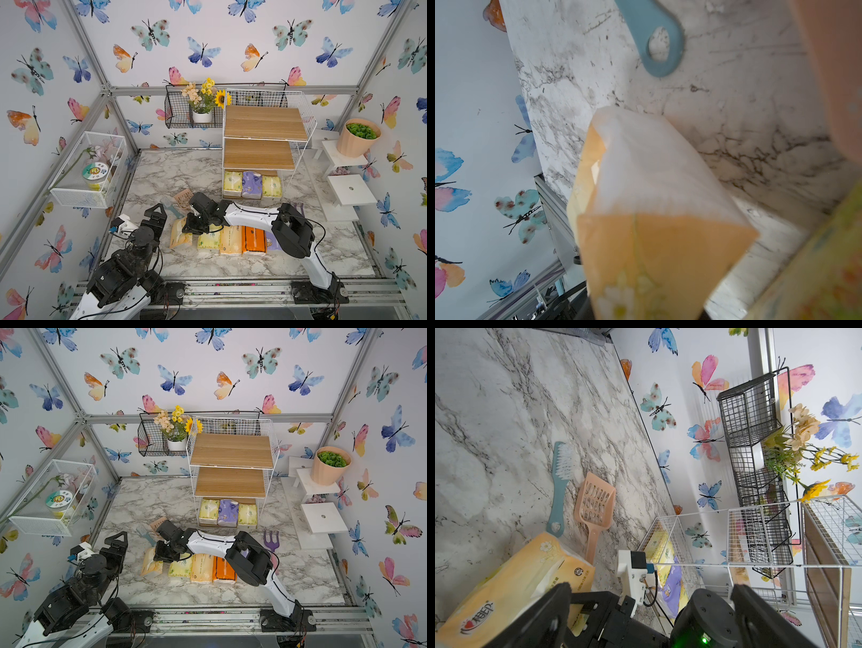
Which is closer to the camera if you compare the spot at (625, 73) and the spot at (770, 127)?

The spot at (770, 127)

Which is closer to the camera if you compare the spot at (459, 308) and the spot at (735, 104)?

The spot at (735, 104)

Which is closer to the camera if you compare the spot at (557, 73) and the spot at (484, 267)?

The spot at (557, 73)

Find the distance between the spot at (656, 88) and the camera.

4.8 in

